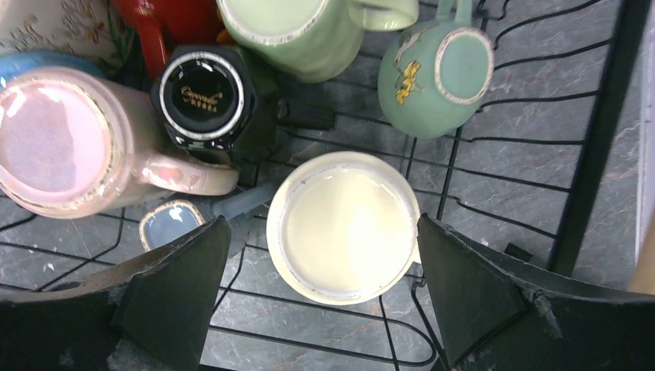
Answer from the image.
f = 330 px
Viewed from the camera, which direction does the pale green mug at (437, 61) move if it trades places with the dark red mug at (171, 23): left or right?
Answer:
left
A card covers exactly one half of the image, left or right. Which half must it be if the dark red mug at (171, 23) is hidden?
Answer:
left
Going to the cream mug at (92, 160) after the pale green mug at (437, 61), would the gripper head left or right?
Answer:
left
